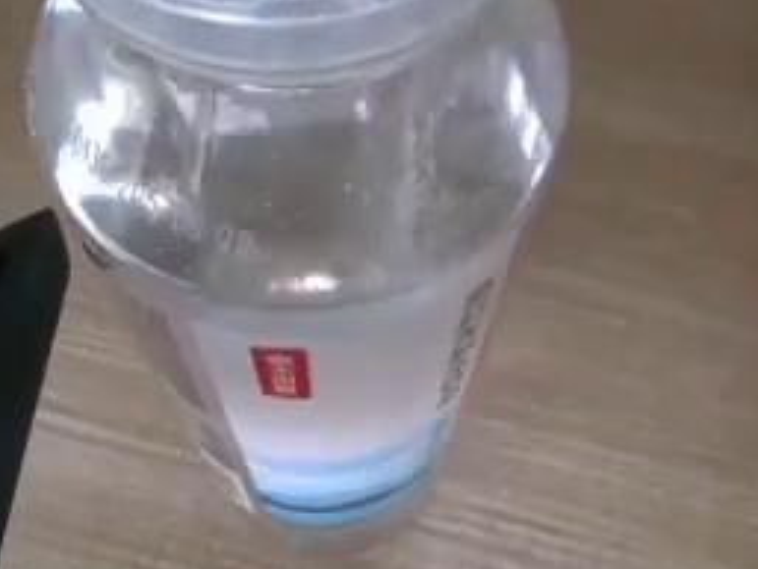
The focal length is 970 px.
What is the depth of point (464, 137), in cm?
9.4
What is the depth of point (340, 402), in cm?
12.0
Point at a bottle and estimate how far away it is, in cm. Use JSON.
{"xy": [293, 142], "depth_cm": 8.9}
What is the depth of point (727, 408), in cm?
24.3
